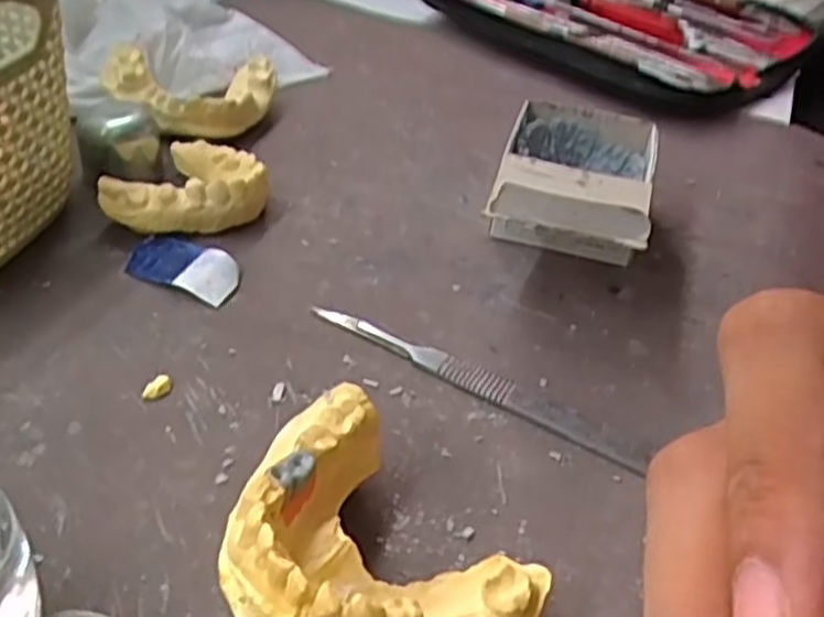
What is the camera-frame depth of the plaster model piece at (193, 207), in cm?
31.1
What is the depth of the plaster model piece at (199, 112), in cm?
36.2
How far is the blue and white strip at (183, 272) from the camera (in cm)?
28.6
